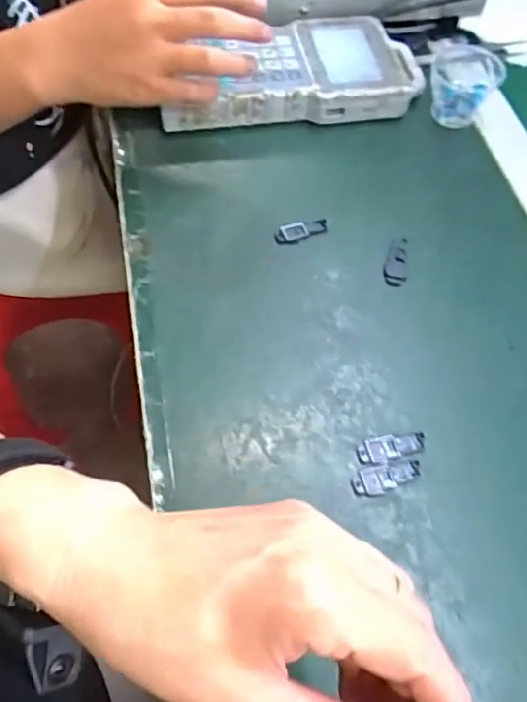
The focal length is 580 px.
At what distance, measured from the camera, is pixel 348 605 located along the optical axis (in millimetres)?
170

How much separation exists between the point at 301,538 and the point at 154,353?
0.21 meters

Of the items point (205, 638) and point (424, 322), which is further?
point (424, 322)

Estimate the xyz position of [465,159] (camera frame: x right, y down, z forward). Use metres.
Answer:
(0.166, -0.158, 0.473)

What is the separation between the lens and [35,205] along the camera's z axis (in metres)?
0.59

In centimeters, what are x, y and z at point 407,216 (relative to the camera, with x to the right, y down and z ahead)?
(10.6, -9.9, 42.2)

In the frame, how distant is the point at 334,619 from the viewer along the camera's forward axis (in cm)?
16.6

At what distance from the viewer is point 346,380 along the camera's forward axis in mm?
358

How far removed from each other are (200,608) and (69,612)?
4.6 centimetres

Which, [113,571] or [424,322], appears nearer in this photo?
[113,571]

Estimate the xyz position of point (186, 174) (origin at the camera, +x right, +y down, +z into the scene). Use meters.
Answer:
(-0.059, -0.136, 0.446)

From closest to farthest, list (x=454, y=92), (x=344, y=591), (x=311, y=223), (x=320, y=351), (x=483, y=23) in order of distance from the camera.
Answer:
1. (x=344, y=591)
2. (x=320, y=351)
3. (x=311, y=223)
4. (x=454, y=92)
5. (x=483, y=23)

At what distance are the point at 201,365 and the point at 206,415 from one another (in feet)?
0.11

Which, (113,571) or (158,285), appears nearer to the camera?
(113,571)

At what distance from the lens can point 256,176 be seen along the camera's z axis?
44.6 centimetres

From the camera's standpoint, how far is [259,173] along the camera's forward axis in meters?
0.45

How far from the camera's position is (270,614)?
6.67 inches

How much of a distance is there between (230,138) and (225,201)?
72mm

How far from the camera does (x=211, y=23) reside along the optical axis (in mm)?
373

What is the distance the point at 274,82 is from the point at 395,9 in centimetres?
15.7

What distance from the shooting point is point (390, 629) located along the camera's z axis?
0.17 metres

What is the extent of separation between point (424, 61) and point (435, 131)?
0.269ft

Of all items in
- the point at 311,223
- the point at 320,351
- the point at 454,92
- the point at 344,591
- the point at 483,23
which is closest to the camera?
the point at 344,591
